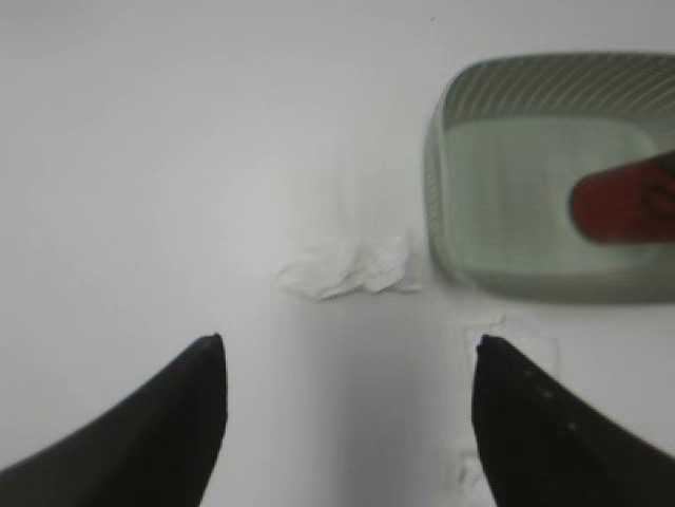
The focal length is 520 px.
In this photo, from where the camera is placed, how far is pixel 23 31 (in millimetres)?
373

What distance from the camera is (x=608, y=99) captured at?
0.387 meters

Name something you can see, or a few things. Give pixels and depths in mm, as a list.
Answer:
- basket (443, 210): 387 mm
- can (628, 206): 339 mm

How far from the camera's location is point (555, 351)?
0.384 metres

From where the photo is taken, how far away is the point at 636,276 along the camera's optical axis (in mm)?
383

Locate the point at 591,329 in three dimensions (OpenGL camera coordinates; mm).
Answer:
(185, -67, -386)

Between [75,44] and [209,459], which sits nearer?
[209,459]

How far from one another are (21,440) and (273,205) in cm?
23.8

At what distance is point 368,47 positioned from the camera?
0.390 m

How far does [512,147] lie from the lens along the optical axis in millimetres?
392

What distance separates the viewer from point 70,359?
0.364m

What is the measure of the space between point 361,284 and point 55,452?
30.7 cm

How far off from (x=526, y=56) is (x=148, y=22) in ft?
0.888

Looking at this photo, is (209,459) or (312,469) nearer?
(209,459)

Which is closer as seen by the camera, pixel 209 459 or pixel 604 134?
pixel 209 459

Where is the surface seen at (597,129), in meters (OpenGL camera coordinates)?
(0.195, 0.083, -0.396)

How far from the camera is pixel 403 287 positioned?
373 millimetres

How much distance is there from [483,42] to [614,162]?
13.4 centimetres
